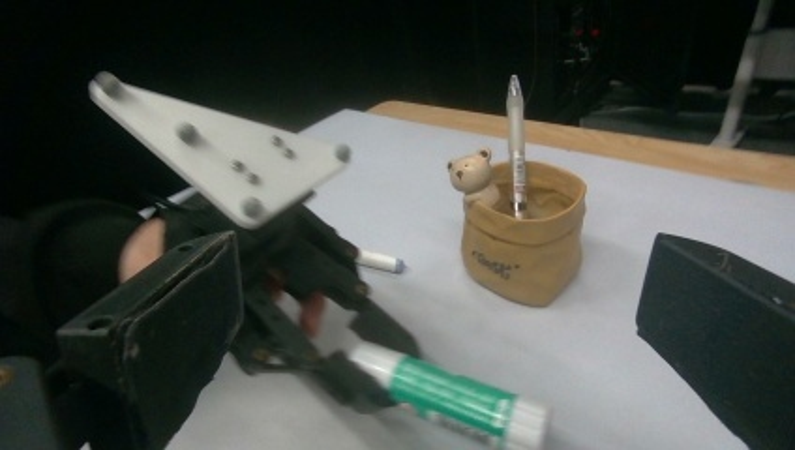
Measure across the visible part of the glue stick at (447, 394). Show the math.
Physical size ≈ 2.1 cm
Edges: (438, 422), (454, 376)
Size in the image = √((454 - 438)² + (422 - 376)²) = 49 px
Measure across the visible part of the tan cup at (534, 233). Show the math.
Physical size ≈ 7.4 cm
Edges: (464, 228), (580, 237)
Size in the image = √((580 - 464)² + (237 - 228)²) = 116 px
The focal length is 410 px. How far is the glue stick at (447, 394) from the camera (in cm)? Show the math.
Depth = focal length · physical size / size in the image = 410 · 2.1 / 49 = 17.6 cm
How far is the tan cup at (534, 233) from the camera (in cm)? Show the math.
Depth = focal length · physical size / size in the image = 410 · 7.4 / 116 = 26.2 cm
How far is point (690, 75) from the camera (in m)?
1.811
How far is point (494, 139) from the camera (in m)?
0.503
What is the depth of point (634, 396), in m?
0.221
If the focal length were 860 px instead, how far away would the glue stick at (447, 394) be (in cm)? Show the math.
Depth = focal length · physical size / size in the image = 860 · 2.1 / 49 = 36.9 cm
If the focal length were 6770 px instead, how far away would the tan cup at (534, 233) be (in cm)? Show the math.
Depth = focal length · physical size / size in the image = 6770 · 7.4 / 116 = 431.9 cm
